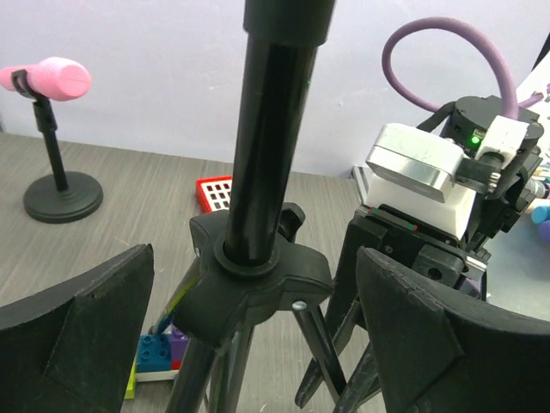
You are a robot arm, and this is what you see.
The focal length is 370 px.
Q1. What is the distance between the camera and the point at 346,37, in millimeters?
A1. 604 millimeters.

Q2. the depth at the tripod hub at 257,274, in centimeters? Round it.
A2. 14 centimeters.

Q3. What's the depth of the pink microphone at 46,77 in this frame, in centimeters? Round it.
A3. 37 centimeters.

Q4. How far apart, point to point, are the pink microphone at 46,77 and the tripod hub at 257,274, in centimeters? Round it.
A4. 37 centimeters.

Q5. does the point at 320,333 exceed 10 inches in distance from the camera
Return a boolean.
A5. False

